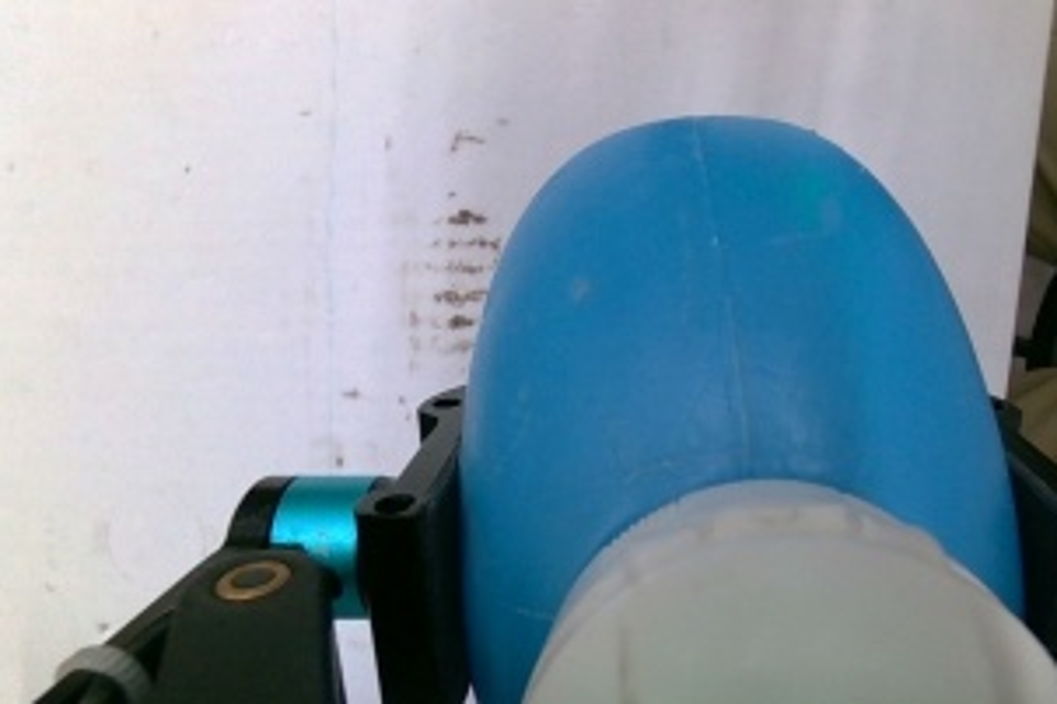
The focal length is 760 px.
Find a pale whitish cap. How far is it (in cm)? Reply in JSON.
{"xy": [796, 688], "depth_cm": 5.4}
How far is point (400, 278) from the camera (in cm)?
33.7
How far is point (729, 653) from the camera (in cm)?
5.5
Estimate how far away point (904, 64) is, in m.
0.313
